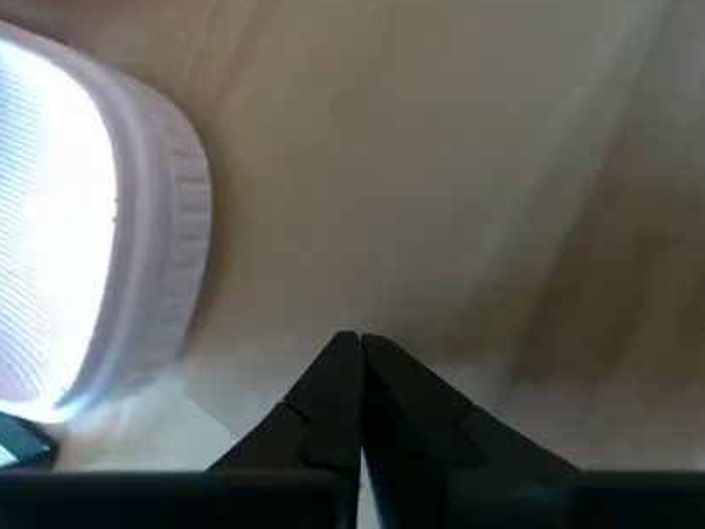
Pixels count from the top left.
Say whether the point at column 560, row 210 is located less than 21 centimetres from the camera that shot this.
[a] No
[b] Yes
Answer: [b]
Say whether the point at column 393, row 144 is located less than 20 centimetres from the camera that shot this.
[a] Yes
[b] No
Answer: [a]
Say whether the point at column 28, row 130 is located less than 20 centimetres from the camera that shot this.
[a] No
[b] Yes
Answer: [b]
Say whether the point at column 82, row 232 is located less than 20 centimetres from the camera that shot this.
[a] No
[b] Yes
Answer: [b]
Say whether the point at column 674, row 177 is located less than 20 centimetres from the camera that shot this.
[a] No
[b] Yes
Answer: [b]
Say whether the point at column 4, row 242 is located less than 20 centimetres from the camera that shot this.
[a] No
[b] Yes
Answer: [b]
